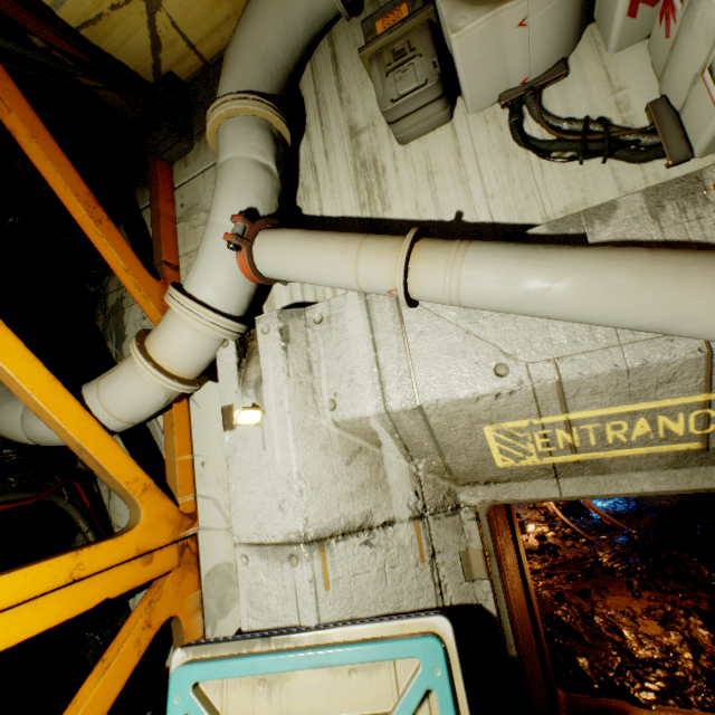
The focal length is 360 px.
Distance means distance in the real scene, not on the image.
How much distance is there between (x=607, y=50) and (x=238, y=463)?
140 inches

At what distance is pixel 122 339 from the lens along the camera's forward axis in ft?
13.4

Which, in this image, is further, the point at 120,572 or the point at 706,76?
the point at 120,572

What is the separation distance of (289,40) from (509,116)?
1.79 m

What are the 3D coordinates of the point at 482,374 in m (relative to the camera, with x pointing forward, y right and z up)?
(2.03, 0.71, -0.10)

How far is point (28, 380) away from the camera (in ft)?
7.90

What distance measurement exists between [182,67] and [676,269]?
189 inches

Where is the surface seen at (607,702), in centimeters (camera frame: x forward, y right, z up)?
(349, 244, -336)

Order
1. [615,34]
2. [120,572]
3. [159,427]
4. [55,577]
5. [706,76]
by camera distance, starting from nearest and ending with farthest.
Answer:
1. [706,76]
2. [615,34]
3. [55,577]
4. [120,572]
5. [159,427]

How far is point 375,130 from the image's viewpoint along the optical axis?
112 inches

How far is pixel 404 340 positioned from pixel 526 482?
1.24 m

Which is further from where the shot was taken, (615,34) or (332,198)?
(332,198)

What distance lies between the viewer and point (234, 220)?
7.86 feet

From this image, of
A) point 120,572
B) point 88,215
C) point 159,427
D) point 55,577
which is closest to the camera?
point 55,577

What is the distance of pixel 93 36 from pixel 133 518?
4460 mm

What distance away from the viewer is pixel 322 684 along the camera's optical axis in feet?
6.22

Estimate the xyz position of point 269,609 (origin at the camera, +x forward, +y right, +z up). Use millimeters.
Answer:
(2346, -575, -1653)

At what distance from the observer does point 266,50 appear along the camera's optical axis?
8.82 ft

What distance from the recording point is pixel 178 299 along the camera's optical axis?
2498mm

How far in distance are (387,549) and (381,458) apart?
58 centimetres

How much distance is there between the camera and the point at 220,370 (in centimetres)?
276

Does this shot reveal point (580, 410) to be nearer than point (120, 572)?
Yes

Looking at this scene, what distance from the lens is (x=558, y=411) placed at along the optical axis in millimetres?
1978
